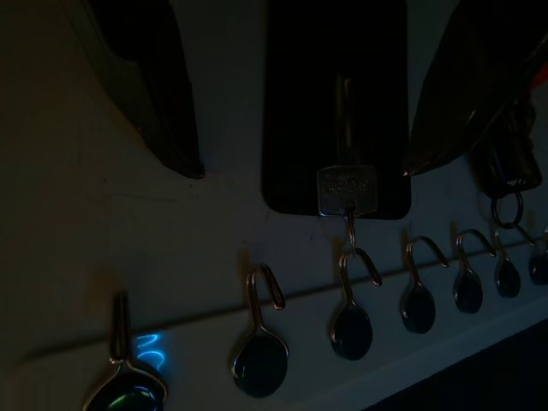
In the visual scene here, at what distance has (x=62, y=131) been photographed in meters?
0.091

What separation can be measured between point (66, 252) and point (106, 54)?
0.179 ft

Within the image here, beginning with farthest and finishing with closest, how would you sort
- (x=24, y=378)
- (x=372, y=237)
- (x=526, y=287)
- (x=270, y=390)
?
(x=526, y=287) → (x=372, y=237) → (x=270, y=390) → (x=24, y=378)

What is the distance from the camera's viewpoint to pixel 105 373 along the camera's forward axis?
9.0 cm

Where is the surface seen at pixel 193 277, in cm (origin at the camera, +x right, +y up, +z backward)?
(-2.5, -2.1, -10.6)

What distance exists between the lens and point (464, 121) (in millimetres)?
78

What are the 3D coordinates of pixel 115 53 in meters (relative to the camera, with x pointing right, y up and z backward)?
(-0.029, 0.029, -0.062)

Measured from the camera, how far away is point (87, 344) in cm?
8.9

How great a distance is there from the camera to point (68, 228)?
9.1 cm

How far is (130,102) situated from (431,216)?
14.6 cm

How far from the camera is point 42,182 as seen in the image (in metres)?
0.089

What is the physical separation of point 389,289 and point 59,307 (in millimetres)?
119

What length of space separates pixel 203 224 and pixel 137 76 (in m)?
0.053

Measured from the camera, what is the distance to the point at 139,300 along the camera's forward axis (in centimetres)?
9.7

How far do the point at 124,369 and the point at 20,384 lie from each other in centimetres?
2.3

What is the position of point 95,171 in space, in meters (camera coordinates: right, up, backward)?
(-0.050, 0.011, -0.095)

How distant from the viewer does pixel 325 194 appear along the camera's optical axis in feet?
0.407

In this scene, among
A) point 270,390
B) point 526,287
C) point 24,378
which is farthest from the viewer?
point 526,287

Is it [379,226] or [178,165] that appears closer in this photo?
[178,165]

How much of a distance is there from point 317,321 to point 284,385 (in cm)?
2.5

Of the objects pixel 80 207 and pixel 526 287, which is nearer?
pixel 80 207

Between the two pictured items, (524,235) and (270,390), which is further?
(524,235)

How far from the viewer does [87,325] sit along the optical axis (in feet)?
0.296
